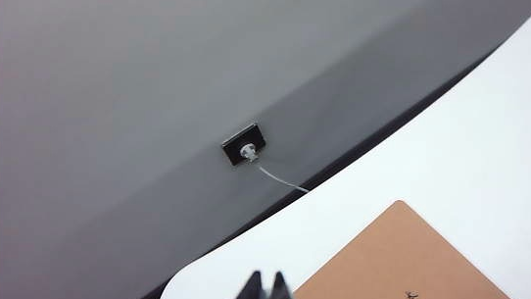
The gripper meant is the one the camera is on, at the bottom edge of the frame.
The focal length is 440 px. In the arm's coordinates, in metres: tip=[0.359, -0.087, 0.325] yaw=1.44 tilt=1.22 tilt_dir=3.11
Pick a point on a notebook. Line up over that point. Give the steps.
Notebook: pixel (408, 292)
Where the gripper would land: below the image
Gap right in the image ≈ 0.014 m
Gap up in the image ≈ 0.115 m
Image right, in the arm's axes = (cos(yaw), sin(yaw)) = (cos(1.44), sin(1.44)) = (0.130, 0.991)
Image up, in the arm's axes = (-sin(yaw), cos(yaw)) = (-0.991, 0.130)
Move = gap right * image right + gap up * image up = 0.014 * (0.130, 0.991) + 0.115 * (-0.991, 0.130) = (-0.112, 0.029) m
Goal = tip + move = (0.359, -0.087) + (-0.112, 0.029) = (0.247, -0.058) m
Length of the move = sqrt((-0.112)^2 + 0.029^2) = 0.116 m
Lined up to begin with (within 0.02 m)? 0.116 >= 0.02, so no
